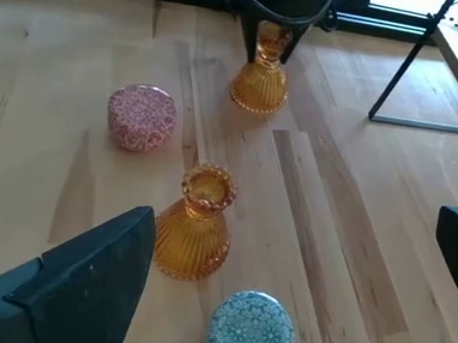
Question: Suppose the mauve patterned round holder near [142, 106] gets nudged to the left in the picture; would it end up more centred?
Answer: no

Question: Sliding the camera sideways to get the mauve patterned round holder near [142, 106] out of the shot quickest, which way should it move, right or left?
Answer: right

